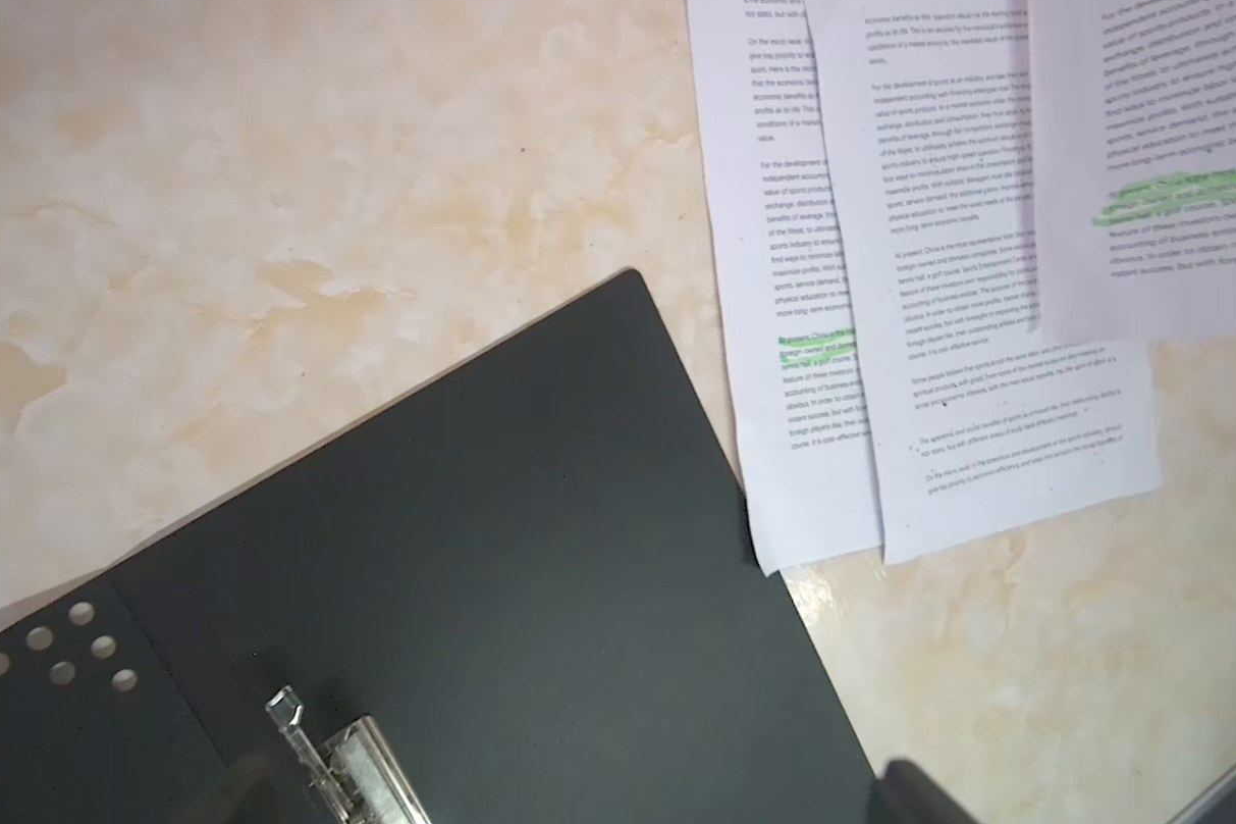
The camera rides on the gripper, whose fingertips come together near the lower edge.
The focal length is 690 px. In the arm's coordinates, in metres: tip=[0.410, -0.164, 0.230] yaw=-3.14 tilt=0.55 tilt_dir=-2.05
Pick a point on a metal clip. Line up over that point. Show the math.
Metal clip: pixel (362, 784)
Where the gripper would land: (431, 539)
Error right in the picture ≈ -0.029 m
Error up in the picture ≈ -0.098 m
Picture right, in the arm's axes = (cos(yaw), sin(yaw)) = (cos(-3.14), sin(-3.14)) = (-1.000, -0.002)
Picture up, in the arm's axes = (-sin(yaw), cos(yaw)) = (0.002, -1.000)
Move = error right × picture right + error up × picture up = -0.029 × (-1.000, -0.002) + (-0.098) × (0.002, -1.000) = (0.029, 0.098) m
Goal = tip + move = (0.410, -0.164) + (0.029, 0.098) = (0.439, -0.066) m
Length of the move = √(0.029² + 0.098²) = 0.102 m
Lined up before moving (within 0.02 m)? 0.102 ≥ 0.02, so no
